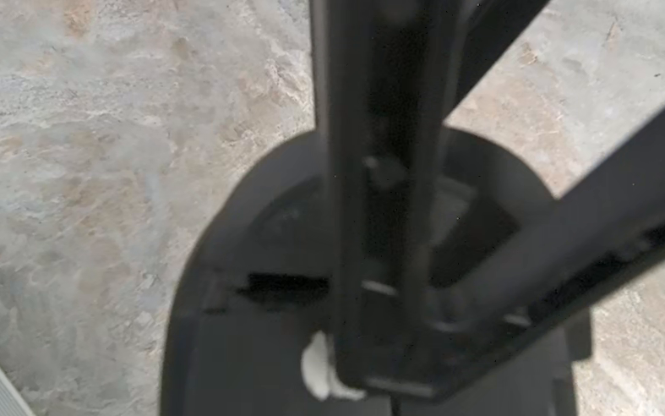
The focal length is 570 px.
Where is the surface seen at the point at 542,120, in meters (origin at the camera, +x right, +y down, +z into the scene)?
(0.120, -0.046, 0.311)

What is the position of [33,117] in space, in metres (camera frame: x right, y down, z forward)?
(-0.151, -0.044, 0.302)

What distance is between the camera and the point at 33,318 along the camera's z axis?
0.804 ft

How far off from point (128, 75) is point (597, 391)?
276 mm

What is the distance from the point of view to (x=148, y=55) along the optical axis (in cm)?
32.7

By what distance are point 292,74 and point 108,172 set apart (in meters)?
0.108

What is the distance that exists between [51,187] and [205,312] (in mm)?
234

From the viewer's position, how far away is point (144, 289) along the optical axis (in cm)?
25.2

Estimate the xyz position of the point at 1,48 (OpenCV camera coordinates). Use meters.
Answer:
(-0.180, -0.082, 0.327)

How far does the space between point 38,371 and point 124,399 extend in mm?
37

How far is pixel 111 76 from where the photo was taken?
31.8 centimetres

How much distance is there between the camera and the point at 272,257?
0.077m

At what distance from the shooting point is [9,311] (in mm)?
247

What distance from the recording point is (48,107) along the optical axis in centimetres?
30.6

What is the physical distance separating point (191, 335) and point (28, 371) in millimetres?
191

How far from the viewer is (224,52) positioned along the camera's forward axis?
1.082 ft

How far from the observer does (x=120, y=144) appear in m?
0.295
